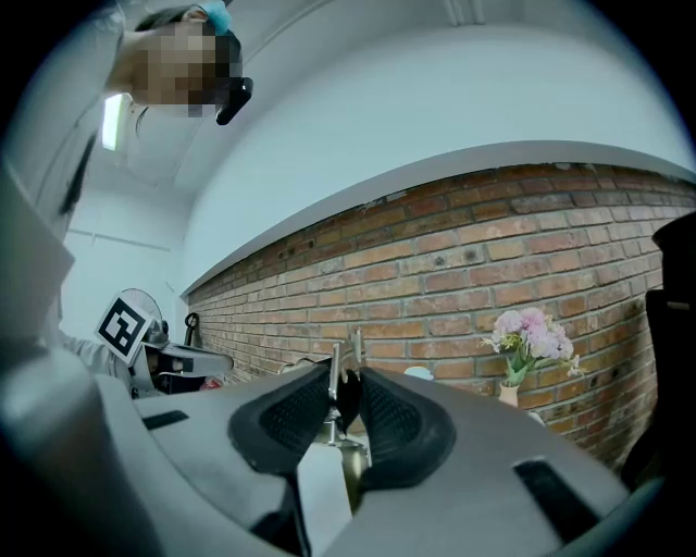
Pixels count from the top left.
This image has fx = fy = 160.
- The spot at pixel 452,312 — depth?
- 378 millimetres
- what depth is the spot at pixel 285,296 at
- 695 millimetres
- Can you tell how far the spot at pixel 481,272 is from the camera?
- 352 millimetres
- How far is the spot at pixel 395,176 from where the picture was taken?
- 382 millimetres
- Could you tell me how far apart the spot at pixel 392,226 and the spot at pixel 225,308 really are?
- 1219 millimetres
- the depth at the spot at pixel 225,308?
- 1032 millimetres
